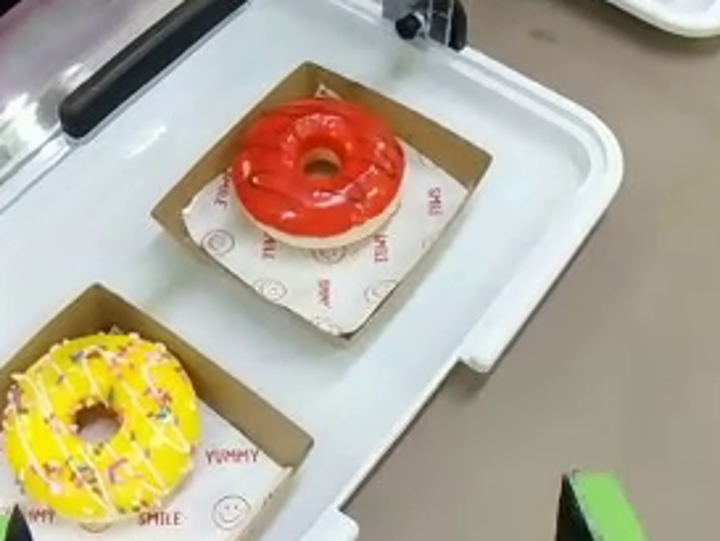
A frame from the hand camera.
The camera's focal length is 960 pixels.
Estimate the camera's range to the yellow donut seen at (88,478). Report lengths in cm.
Close to 41.6 cm.
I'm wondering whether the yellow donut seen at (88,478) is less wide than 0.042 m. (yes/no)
No
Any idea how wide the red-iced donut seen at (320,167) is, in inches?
Somewhere near 3.4 in.
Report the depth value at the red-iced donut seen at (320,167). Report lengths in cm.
Approximately 53.3 cm.
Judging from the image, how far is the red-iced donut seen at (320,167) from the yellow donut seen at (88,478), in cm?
I'd say 21.7 cm.
